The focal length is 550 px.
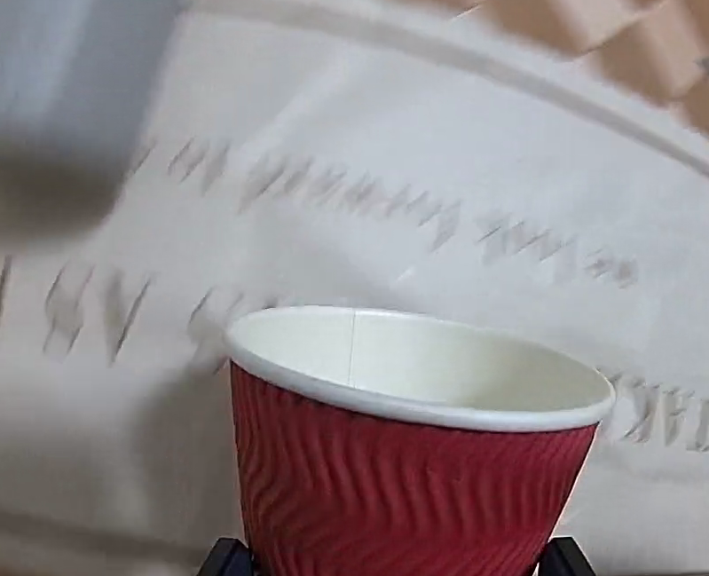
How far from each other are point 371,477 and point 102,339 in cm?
14.6

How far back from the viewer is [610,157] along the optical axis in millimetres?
235

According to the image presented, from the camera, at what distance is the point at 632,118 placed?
240mm

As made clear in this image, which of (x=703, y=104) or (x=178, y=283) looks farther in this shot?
(x=703, y=104)

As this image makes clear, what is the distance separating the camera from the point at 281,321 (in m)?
0.16

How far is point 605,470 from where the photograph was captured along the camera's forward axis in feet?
0.73

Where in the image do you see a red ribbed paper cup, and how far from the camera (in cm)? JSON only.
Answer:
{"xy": [399, 556], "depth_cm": 8.1}

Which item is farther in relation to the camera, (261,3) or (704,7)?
(704,7)

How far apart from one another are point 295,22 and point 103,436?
18.1cm

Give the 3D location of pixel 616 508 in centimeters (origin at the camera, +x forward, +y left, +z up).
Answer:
(22.2, -12.5, -10.1)

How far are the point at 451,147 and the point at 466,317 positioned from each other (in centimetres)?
7.1

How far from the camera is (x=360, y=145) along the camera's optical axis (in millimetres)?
212

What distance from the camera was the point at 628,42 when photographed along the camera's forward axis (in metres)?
0.24

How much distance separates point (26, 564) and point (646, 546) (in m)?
0.29

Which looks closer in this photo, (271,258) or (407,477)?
(407,477)

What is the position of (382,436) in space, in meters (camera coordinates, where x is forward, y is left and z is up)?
(0.077, -0.004, -0.022)

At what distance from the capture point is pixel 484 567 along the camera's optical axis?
0.08 meters

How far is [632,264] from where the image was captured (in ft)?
0.76

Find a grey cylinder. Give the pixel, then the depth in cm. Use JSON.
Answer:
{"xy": [62, 50], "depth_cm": 12.2}
